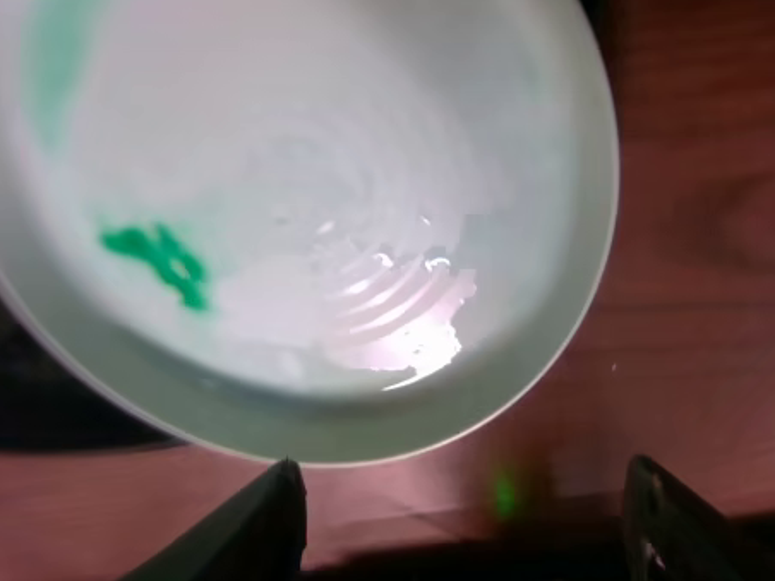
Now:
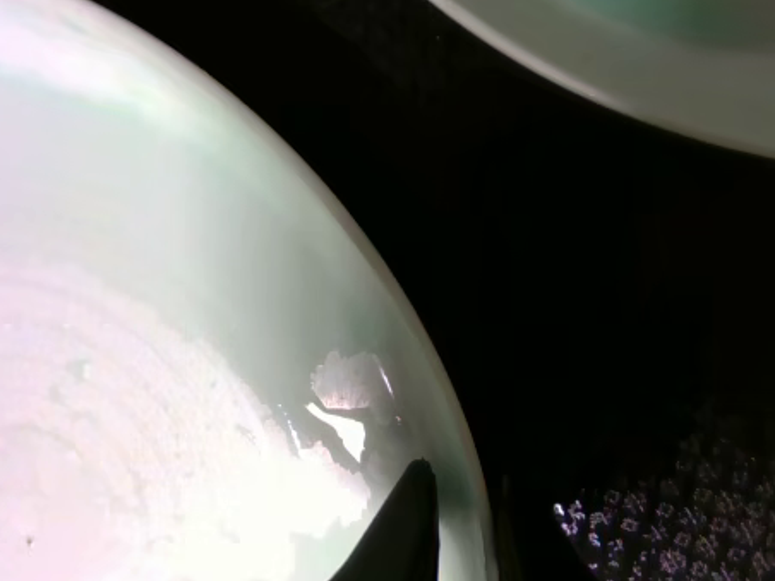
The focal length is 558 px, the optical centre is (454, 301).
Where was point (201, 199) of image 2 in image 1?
out of view
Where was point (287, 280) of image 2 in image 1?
out of view
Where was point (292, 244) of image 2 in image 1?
out of view
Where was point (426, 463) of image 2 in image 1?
on the gripper
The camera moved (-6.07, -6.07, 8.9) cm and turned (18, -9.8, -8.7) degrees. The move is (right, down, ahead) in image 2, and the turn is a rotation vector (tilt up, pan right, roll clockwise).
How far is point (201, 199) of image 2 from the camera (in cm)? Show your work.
Match in image 1: out of view, so can't triangulate
Depth: about 8.9 cm
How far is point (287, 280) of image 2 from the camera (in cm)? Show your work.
Match in image 1: out of view, so can't triangulate
Depth: about 9.0 cm
